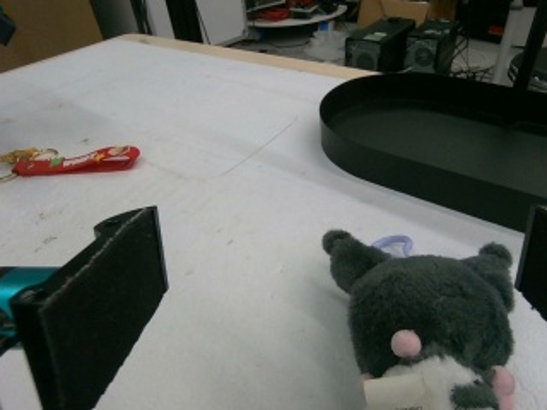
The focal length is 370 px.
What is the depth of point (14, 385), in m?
0.176
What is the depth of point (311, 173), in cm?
29.6
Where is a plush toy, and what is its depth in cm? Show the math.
Pixel: (429, 303)
Edge pixels: (349, 320), (508, 320)
Size in pixels = 508 − 349 = 159 px
True size ≈ 6.0 cm
Depth = focal length × true size / size in pixels = 370 × 6.0 / 159 = 14.0 cm
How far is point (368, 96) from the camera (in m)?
0.374
